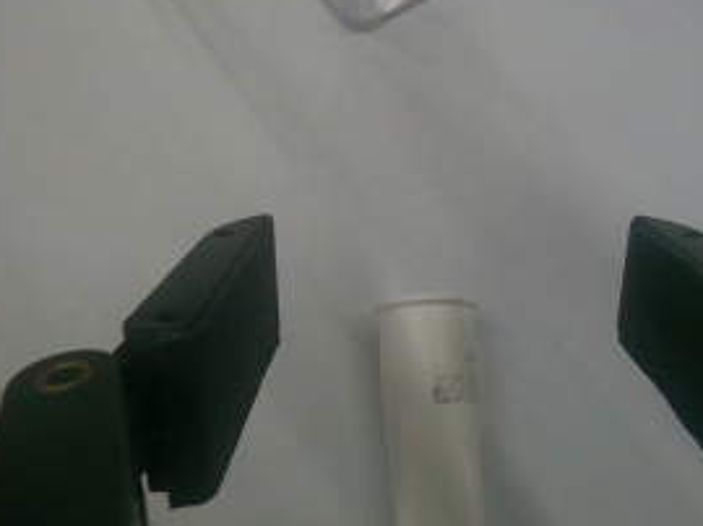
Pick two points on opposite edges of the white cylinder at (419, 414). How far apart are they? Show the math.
Physical size ≈ 2.1 cm
Edges: (386, 417), (477, 411)
Size in the image = √((477 − 386)² + (417 − 411)²) = 91 px
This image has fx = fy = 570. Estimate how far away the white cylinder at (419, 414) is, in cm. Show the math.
Distance = focal length × physical size / size in the image = 570 × 2.1 / 91 = 13.2 cm
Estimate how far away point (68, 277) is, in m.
0.16
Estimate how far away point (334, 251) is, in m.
0.17
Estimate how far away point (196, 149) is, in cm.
17.3
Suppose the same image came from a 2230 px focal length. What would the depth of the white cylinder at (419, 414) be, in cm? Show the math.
Distance = focal length × physical size / size in the image = 2230 × 2.1 / 91 = 51.5 cm
